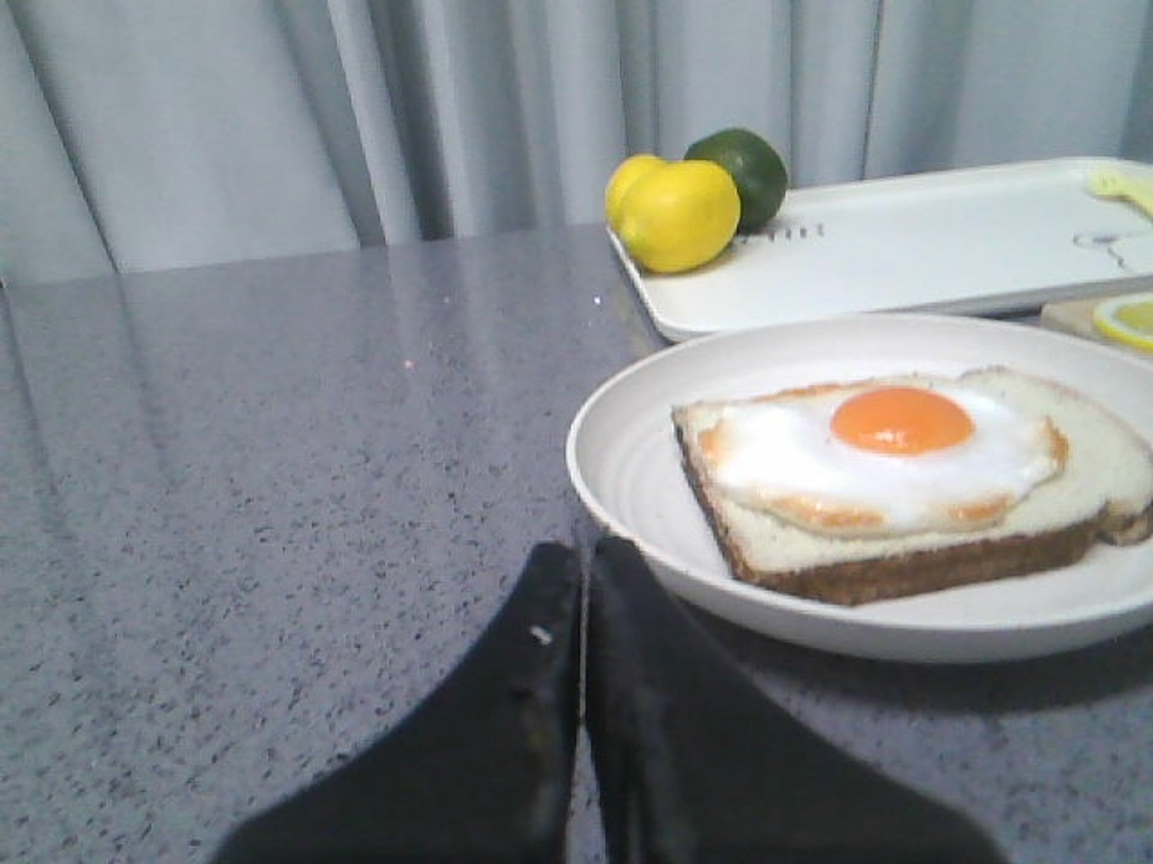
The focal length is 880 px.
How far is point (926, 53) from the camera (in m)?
0.68
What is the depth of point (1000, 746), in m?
0.20
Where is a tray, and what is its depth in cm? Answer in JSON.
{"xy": [1002, 238], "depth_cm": 53.7}
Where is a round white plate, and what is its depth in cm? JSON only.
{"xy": [622, 454], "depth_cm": 31.5}
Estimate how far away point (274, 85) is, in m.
0.64
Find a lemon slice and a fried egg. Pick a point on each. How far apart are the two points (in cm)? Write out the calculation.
Lemon slice: at (1123, 315), depth ≈ 35.8 cm
Fried egg: at (858, 459), depth ≈ 26.3 cm
Gap in the image plane ≈ 14.5 cm
Depth gap = 35.8 − 26.3 = 9.5 cm
Total distance = √(gap in the image plane² + depth gap²) = √(14.5² + 9.5²) = 17.3 cm
